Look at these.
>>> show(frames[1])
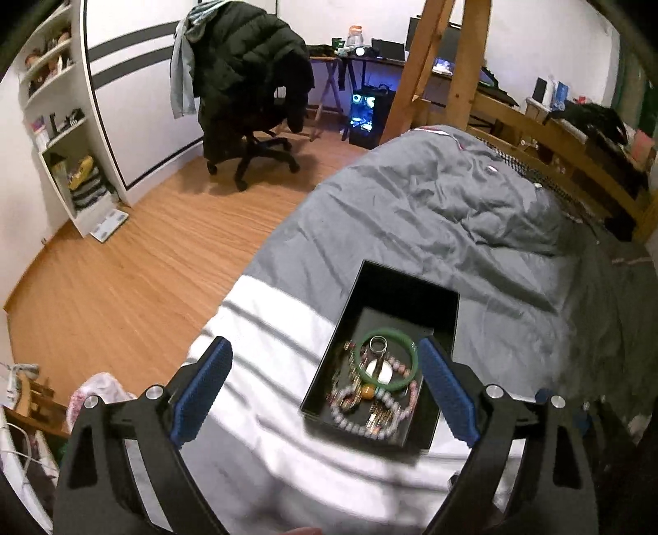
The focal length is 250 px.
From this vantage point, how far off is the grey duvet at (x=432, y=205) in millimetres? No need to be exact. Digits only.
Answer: 409
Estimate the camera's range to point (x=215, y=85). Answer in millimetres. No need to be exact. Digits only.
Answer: 807
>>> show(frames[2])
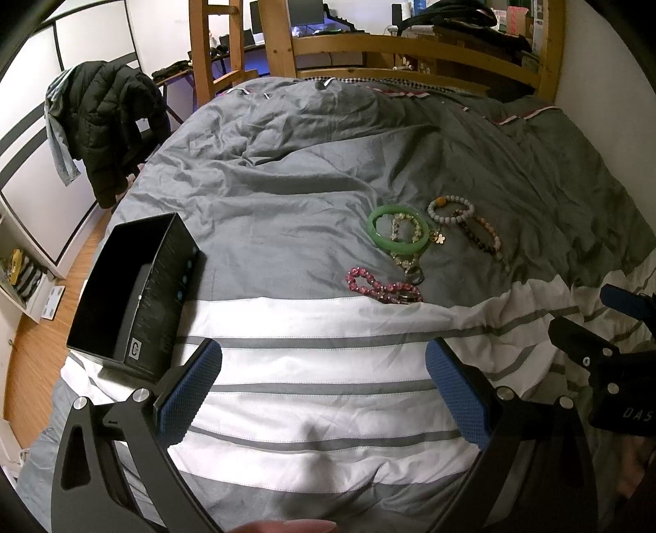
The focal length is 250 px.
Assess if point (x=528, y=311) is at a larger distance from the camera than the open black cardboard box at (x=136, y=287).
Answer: no
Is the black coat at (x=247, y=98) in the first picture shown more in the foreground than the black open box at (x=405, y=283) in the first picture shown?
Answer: no
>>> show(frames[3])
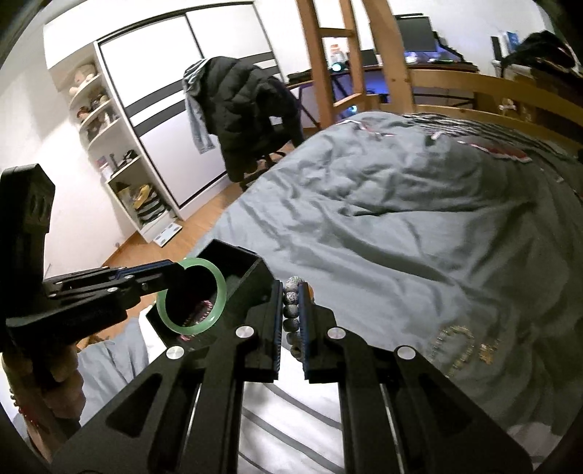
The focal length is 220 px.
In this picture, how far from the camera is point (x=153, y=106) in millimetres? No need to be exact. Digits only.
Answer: 1399
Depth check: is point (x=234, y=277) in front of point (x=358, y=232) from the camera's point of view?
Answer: no
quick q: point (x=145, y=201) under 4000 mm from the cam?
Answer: yes
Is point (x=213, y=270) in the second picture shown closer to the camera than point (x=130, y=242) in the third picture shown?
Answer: yes
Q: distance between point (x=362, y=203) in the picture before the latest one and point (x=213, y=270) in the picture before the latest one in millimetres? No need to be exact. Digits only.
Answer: 198
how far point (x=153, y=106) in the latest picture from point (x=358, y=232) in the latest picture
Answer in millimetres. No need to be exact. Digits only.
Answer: 1986
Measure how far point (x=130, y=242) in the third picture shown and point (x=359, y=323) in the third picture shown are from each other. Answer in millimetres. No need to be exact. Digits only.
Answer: 2509
